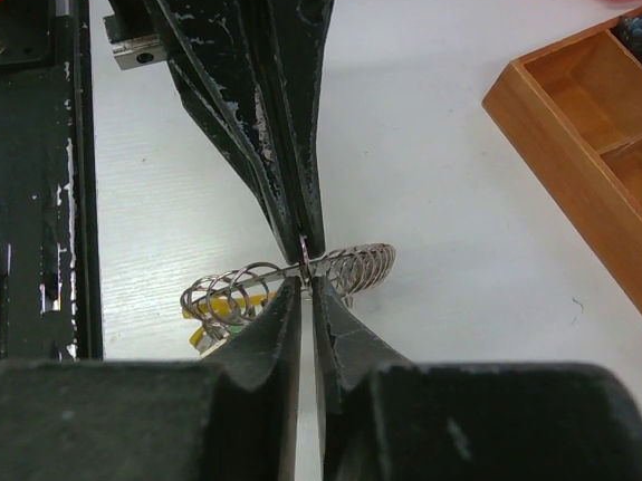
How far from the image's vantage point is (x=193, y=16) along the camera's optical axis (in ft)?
0.326

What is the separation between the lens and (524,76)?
0.973 feet

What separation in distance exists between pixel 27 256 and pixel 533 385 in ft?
1.008

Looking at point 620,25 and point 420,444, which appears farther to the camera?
point 620,25

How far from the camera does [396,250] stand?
0.295 m

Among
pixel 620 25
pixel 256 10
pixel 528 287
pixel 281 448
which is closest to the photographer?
pixel 281 448

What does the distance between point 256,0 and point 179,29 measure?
0.067 feet

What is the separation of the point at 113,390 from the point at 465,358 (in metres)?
0.272

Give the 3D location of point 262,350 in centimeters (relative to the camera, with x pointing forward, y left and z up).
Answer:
(8.3, 1.1, -2.1)

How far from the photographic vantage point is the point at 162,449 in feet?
0.099

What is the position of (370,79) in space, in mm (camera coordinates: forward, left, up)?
(343, -39, 127)

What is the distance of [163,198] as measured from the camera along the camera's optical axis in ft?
0.958

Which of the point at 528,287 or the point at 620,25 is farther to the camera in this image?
the point at 620,25

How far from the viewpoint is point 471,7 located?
38.2cm

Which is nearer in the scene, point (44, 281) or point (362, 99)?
point (44, 281)

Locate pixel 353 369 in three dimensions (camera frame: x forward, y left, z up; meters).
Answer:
(0.072, -0.005, -0.021)

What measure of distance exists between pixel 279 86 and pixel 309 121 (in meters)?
0.013

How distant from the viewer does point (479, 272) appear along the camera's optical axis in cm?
29.6

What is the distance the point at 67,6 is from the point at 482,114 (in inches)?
13.46

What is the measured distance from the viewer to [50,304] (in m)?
0.259

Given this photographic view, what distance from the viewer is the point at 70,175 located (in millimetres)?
289

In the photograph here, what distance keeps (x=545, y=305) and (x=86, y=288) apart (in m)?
0.296

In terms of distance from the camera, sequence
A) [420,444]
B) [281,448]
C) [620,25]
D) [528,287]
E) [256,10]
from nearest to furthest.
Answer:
[420,444], [281,448], [256,10], [528,287], [620,25]
